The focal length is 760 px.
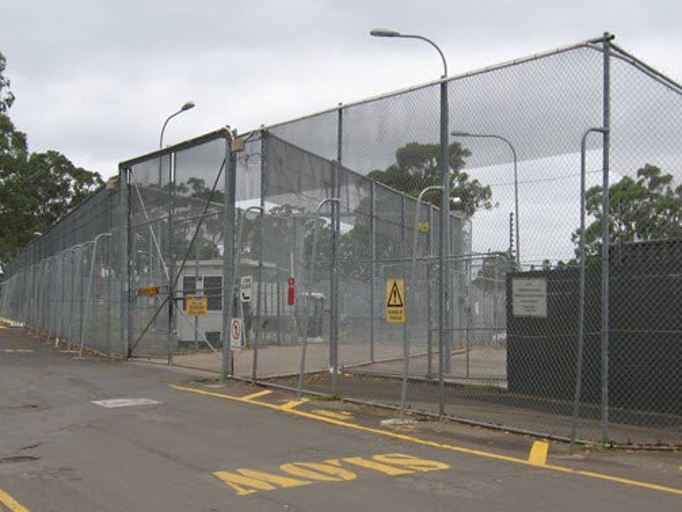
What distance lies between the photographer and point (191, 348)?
21821mm

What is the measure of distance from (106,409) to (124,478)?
4.51m

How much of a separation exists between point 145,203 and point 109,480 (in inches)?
555

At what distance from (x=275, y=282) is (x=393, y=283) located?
31.0 feet

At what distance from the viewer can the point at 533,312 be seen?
921 centimetres

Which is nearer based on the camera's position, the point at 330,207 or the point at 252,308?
the point at 330,207

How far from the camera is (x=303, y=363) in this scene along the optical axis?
41.8 ft

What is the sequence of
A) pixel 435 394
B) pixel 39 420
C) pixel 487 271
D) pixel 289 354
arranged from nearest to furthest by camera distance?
pixel 39 420 < pixel 435 394 < pixel 487 271 < pixel 289 354

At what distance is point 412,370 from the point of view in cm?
1609

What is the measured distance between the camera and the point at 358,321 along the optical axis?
689 inches

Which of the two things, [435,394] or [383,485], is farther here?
[435,394]

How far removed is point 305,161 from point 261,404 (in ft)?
15.6

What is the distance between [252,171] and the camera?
15319 mm

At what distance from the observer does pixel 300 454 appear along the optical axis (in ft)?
27.2

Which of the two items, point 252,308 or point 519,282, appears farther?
point 252,308

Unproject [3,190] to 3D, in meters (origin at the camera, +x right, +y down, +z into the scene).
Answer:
(-26.69, -5.23, 62.02)

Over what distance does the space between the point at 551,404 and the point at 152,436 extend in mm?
5838

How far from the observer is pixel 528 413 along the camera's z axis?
1068 cm

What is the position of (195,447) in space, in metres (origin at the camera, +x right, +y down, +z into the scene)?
(-1.61, 2.13, 8.63)

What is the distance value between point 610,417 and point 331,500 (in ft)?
18.4

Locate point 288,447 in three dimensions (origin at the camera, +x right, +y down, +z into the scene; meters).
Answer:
(-0.59, 2.16, 8.66)

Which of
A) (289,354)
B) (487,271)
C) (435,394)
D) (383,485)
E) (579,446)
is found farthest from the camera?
(289,354)

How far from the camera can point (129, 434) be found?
944 cm
